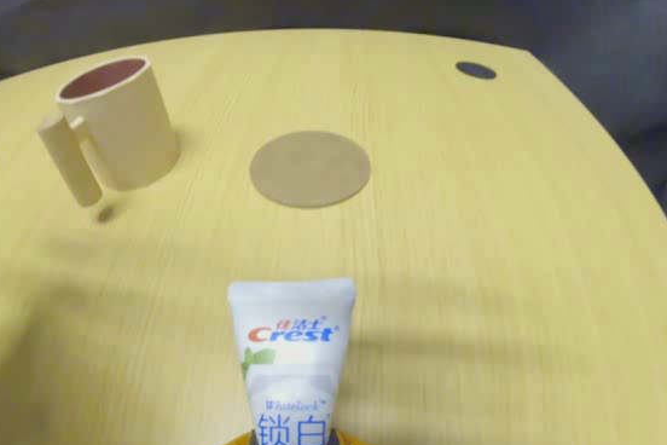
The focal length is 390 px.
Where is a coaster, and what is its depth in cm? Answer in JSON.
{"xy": [308, 168], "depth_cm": 27.7}
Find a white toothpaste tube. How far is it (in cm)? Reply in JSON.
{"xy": [286, 313], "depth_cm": 14.3}
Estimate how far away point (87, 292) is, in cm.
22.4
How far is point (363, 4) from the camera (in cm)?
43.9
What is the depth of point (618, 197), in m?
0.254
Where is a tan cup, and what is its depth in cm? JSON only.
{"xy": [104, 134], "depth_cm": 22.8}
